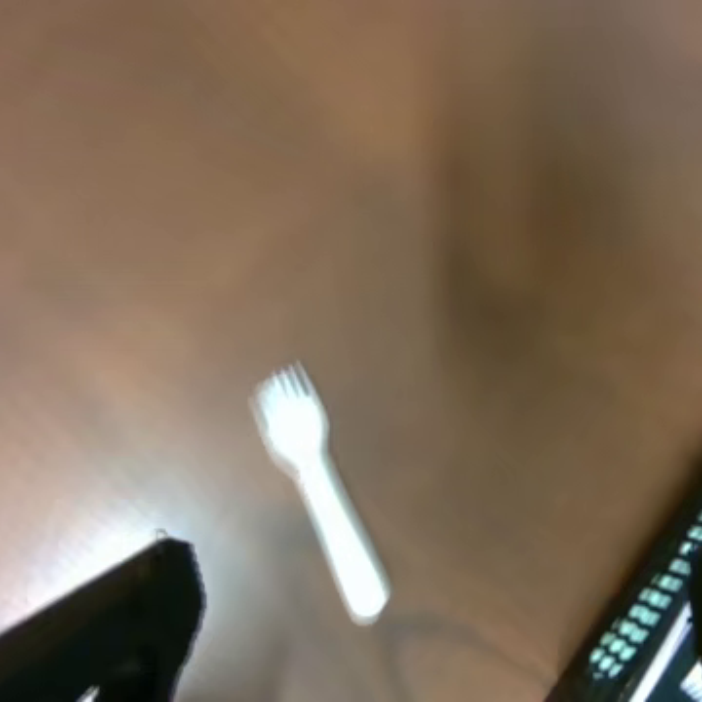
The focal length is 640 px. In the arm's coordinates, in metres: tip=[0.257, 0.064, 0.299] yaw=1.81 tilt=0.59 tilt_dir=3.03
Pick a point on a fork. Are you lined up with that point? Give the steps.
Fork: pixel (291, 418)
Going straight down, the gripper lands at: (323, 449)
Gap right in the picture ~ -0.021 m
Gap up in the picture ~ 0.020 m
Picture right, in the arm's axes = (cos(yaw), sin(yaw)) = (cos(1.81), sin(1.81)) = (-0.237, 0.972)
Picture up, in the arm's axes = (-sin(yaw), cos(yaw)) = (-0.972, -0.237)
Move = gap right * picture right + gap up * picture up = -0.021 * (-0.237, 0.972) + 0.020 * (-0.972, -0.237) = (-0.014, -0.025) m
Target = tip + move = (0.257, 0.064) + (-0.014, -0.025) = (0.243, 0.039) m
Length of the move = sqrt((-0.014)**2 + (-0.025)**2) = 0.029 m
Lined up (within 0.02 m)? 0.029 >= 0.02, so no
